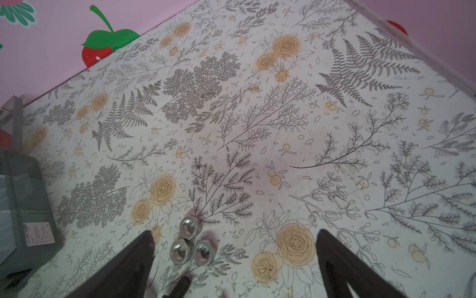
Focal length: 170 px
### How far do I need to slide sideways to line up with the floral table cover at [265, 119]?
right by 4.2cm

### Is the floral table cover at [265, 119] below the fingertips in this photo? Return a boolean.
false

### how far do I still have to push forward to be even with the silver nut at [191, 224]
8.4cm

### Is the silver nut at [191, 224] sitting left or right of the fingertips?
left

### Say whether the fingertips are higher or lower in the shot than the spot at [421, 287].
higher

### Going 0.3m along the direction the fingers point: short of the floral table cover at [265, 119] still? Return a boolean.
false

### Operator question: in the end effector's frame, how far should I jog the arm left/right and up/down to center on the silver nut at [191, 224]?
left by 5.7cm / down by 8.7cm

